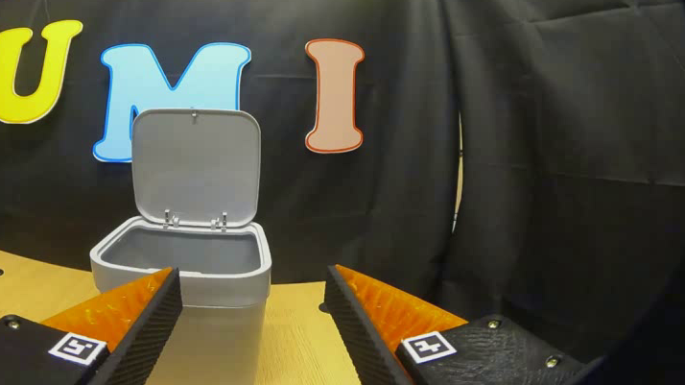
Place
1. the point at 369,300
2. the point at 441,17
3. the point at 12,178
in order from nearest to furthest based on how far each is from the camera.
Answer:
the point at 369,300, the point at 12,178, the point at 441,17

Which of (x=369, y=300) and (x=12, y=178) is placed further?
(x=12, y=178)

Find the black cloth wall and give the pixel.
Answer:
(549, 104)

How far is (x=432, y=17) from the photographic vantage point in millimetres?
691

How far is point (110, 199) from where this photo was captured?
54.3cm

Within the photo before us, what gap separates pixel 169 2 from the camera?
490 mm

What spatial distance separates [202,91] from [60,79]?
0.36 m

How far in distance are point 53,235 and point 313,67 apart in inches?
32.31

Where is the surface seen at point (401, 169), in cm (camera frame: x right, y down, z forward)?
(15.5, -6.2, 78.6)

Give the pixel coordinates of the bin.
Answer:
(184, 267)

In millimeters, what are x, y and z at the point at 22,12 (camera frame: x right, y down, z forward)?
(-808, -516, 312)

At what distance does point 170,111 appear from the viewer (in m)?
0.35

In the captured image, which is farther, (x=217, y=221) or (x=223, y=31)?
(x=223, y=31)

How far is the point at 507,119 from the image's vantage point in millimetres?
638

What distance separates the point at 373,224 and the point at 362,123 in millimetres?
304

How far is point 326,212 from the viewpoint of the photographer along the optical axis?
0.76 meters

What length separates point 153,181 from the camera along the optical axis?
1.240 feet

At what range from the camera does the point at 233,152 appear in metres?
0.40

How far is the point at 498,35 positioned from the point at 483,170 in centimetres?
37.7
